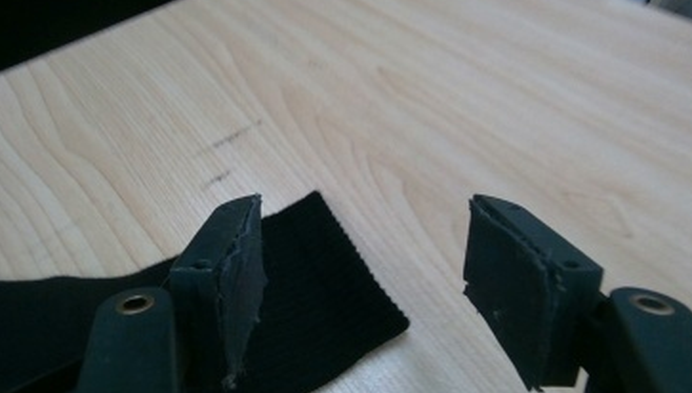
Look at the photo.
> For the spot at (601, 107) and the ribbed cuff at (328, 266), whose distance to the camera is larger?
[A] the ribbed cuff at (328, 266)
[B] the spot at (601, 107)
[B]
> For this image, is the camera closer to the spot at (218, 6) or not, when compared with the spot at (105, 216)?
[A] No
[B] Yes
[A]
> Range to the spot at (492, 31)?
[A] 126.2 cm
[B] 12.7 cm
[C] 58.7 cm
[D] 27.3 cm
[D]
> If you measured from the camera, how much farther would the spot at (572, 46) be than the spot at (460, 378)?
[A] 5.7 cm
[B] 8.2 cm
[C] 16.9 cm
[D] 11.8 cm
[D]
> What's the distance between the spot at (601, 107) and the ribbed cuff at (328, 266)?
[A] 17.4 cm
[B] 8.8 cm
[A]
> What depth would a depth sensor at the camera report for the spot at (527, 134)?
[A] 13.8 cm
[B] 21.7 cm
[B]
